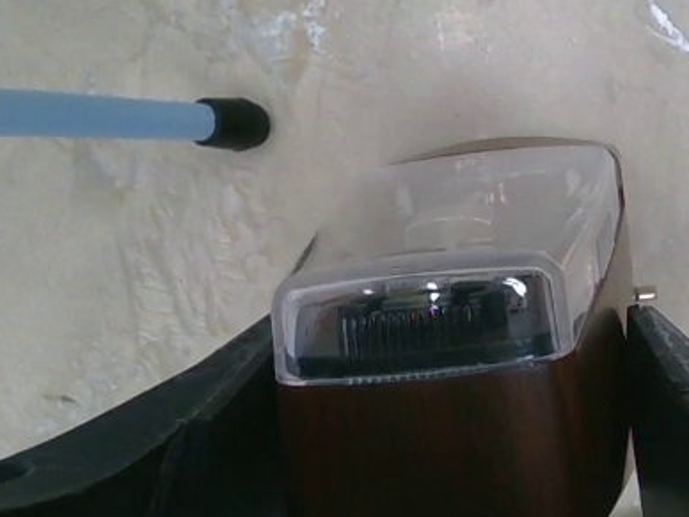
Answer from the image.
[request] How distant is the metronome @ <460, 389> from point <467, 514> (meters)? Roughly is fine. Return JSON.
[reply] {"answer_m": 0.02}
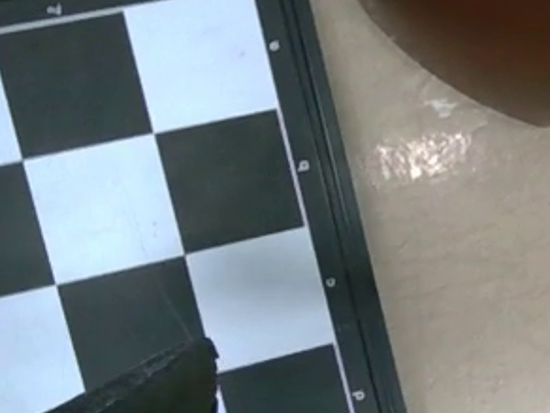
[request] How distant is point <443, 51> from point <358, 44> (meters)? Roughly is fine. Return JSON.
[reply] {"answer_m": 0.04}
